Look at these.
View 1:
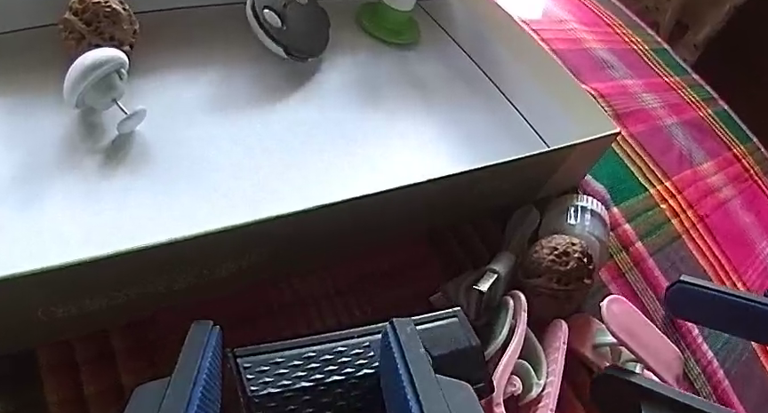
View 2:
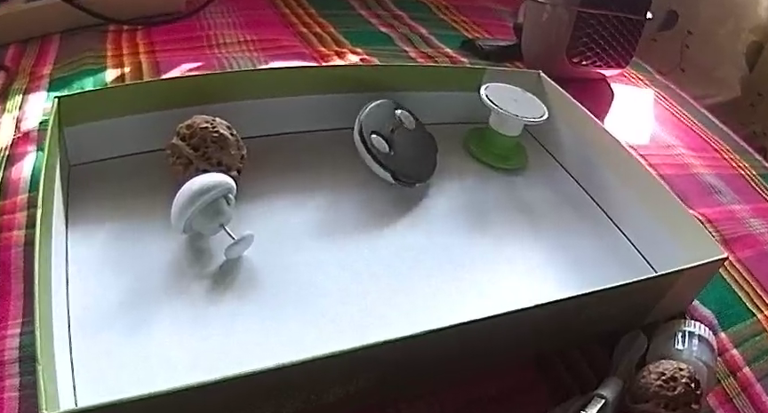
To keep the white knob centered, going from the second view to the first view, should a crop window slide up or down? up
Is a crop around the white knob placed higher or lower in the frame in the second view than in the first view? lower
